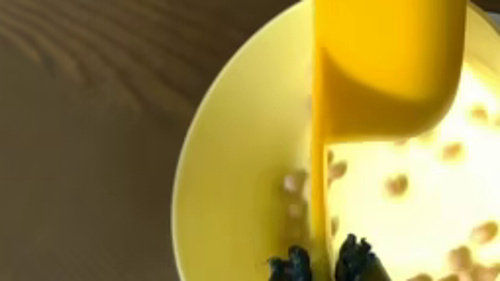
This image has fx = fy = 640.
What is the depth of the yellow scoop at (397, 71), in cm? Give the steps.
Actual size ≈ 2.9 cm
Edges: (312, 70), (459, 72)
Size in the image = sqrt((459 - 312)^2 + (72 - 70)^2) = 147 px
Distance from the camera = focal length * actual size / size in the image = 640 * 2.9 / 147 = 12.6 cm
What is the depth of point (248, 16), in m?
0.355
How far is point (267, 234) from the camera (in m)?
0.222
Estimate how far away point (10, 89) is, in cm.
46.2
